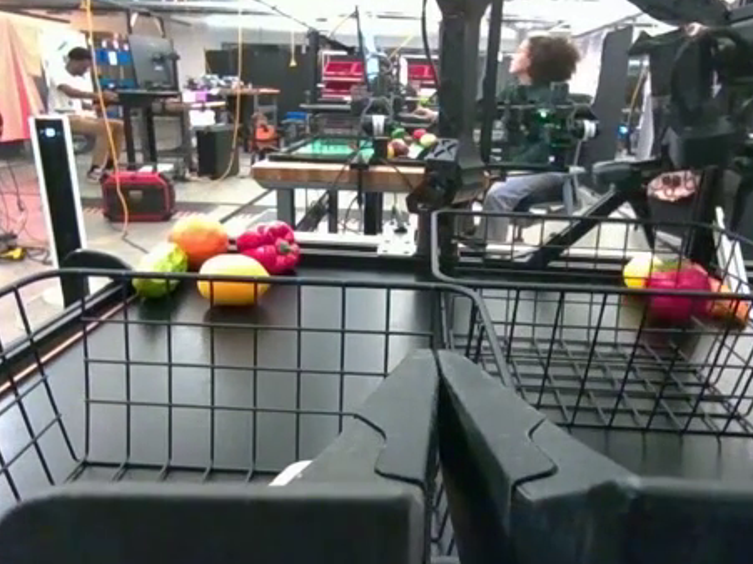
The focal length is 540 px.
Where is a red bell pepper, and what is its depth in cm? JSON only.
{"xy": [266, 244], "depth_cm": 73.8}
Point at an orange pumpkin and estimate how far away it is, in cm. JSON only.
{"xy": [199, 234], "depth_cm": 72.3}
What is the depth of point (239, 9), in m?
4.439
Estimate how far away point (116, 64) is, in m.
4.107
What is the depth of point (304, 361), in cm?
50.1
